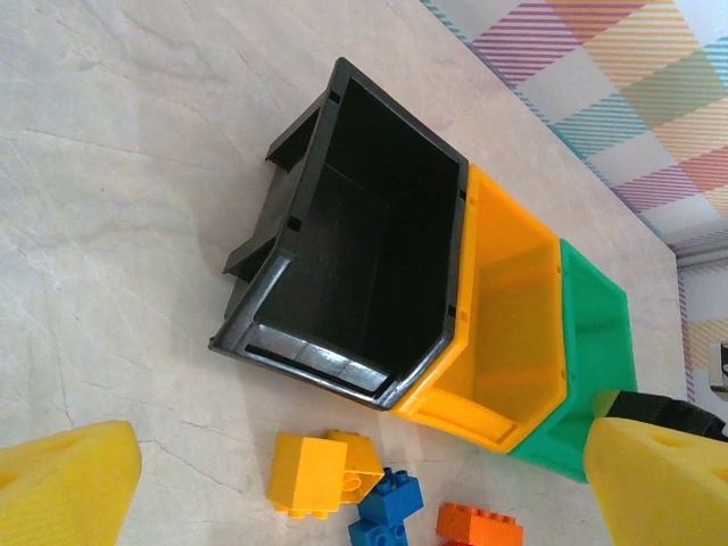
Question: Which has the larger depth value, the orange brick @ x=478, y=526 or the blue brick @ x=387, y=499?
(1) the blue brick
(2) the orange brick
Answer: 2

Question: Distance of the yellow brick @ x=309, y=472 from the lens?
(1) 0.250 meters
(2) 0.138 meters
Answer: 1

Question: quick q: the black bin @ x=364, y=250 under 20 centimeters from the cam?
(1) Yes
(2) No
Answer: 2

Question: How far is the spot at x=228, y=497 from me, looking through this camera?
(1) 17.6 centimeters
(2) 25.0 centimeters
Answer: 2

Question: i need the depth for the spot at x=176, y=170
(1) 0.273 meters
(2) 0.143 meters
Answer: 1

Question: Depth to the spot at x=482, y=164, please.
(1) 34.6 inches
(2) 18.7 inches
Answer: 2

